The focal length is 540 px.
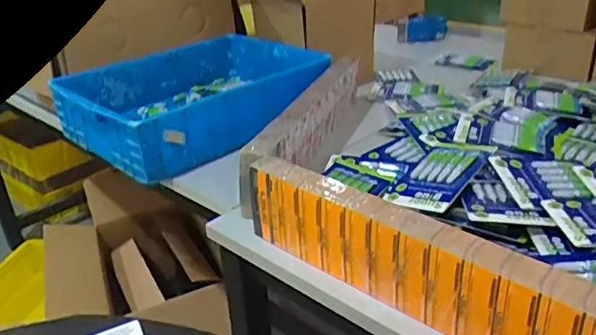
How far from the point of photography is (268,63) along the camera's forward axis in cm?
132.2

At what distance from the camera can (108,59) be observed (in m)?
1.197

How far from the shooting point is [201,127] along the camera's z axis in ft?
3.346

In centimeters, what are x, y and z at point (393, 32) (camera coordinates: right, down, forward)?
(30.8, -43.7, 175.8)

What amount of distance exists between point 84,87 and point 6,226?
119.3 centimetres

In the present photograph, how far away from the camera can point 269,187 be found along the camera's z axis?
2.426ft

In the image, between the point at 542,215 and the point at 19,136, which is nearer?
the point at 542,215

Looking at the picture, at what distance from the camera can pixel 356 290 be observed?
67.8 centimetres

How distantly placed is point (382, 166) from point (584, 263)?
36.0 centimetres

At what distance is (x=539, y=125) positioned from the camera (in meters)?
0.951

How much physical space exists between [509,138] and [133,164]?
643mm

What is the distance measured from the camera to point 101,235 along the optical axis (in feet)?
5.124

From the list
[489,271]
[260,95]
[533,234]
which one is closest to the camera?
[489,271]

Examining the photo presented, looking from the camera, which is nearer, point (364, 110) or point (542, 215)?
point (542, 215)

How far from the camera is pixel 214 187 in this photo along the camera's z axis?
0.933 m

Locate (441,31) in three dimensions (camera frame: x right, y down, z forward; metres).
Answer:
(0.441, -0.416, 1.667)

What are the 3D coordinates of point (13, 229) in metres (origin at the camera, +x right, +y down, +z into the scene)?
(-1.082, 0.235, 2.071)

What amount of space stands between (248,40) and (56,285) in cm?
73.1

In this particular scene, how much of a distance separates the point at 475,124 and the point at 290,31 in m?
0.523

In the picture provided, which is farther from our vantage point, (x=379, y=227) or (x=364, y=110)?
(x=364, y=110)

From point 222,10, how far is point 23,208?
4.840 ft

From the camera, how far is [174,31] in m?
1.290

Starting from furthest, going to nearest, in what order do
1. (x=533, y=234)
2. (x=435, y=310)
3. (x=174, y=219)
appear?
(x=174, y=219)
(x=533, y=234)
(x=435, y=310)
